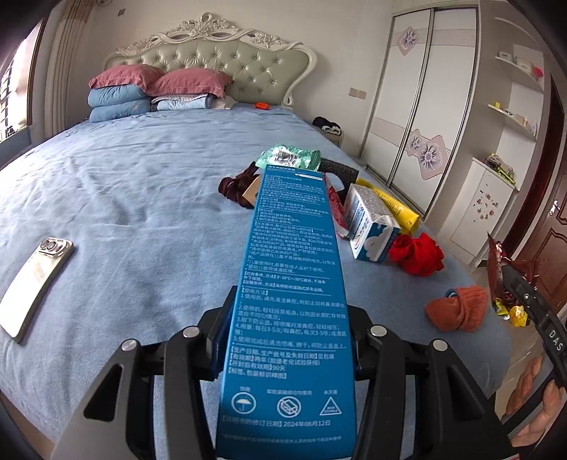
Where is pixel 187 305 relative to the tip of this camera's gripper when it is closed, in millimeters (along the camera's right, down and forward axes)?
(-81, 23, 32)

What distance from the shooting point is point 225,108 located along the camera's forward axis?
134.1 cm

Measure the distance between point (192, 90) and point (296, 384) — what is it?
1720mm

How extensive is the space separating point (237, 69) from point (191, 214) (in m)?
1.921

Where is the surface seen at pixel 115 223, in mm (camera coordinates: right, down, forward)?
(-226, -18, 226)

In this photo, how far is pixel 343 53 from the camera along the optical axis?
1549 millimetres

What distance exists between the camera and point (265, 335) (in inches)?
2.78

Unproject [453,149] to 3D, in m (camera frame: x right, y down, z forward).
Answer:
(1.152, -0.600, 1.069)

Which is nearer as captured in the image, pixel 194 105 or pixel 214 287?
pixel 214 287

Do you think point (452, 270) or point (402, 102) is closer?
point (452, 270)

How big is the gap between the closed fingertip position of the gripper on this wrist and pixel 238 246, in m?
0.113

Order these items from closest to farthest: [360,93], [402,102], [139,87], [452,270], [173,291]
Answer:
[173,291], [452,270], [139,87], [402,102], [360,93]

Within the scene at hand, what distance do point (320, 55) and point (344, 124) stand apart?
81.8 cm

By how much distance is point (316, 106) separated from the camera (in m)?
1.908

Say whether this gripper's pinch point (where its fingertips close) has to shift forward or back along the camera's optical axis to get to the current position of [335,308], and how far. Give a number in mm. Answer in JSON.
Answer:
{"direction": "back", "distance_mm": 48}

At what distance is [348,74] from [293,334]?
243.3cm

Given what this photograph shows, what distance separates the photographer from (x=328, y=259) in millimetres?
101

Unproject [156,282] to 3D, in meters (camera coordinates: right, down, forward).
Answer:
(-0.118, 0.043, 0.173)

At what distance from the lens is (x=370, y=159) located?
81.71 inches

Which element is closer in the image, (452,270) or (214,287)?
(214,287)

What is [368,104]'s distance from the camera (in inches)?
75.65

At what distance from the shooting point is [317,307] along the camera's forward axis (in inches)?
3.22

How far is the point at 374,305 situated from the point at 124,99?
188.6 cm

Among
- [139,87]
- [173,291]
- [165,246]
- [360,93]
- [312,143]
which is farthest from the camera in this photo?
[360,93]

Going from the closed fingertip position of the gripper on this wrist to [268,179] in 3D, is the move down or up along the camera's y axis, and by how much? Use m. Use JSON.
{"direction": "up", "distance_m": 0.075}

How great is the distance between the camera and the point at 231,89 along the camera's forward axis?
62.48 inches

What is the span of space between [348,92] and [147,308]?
95.20 inches
